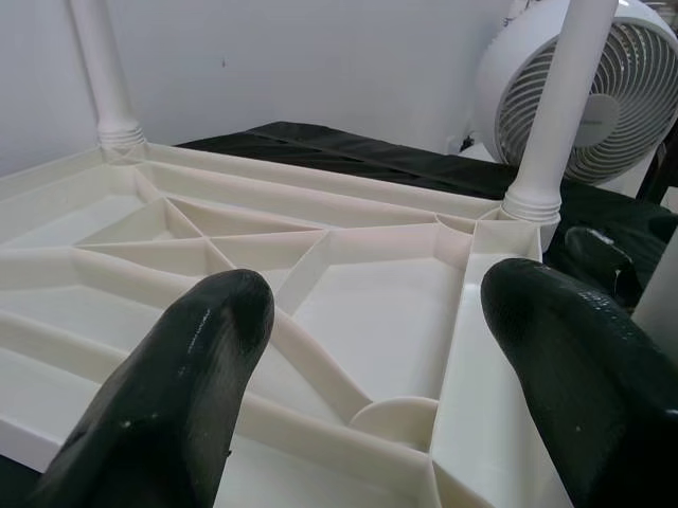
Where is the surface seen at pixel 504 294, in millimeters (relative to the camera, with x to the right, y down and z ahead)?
(35, 9, 92)

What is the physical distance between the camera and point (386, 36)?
33.20 inches

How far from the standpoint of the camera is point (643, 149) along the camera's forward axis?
0.595 metres

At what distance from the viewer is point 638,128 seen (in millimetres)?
574

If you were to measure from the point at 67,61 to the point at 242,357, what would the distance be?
47.9 centimetres

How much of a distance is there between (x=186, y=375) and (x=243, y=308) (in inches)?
0.95

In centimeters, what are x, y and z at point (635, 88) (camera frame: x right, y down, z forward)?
(37.2, -20.9, 53.9)

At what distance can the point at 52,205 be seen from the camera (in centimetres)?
38.5

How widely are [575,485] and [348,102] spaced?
833 millimetres

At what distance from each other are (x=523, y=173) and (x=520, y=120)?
28.5 cm

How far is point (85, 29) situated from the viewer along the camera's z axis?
446 millimetres

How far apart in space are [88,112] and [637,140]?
2.262 feet

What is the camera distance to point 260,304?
0.301ft

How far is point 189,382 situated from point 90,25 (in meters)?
0.520

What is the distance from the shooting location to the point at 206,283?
8.7cm

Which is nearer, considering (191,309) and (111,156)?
(191,309)

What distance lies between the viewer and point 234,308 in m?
0.080

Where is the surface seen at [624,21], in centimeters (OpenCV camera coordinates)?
(32.1, -26.4, 48.3)

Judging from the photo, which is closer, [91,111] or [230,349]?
[230,349]

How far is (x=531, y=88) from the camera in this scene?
0.564 m
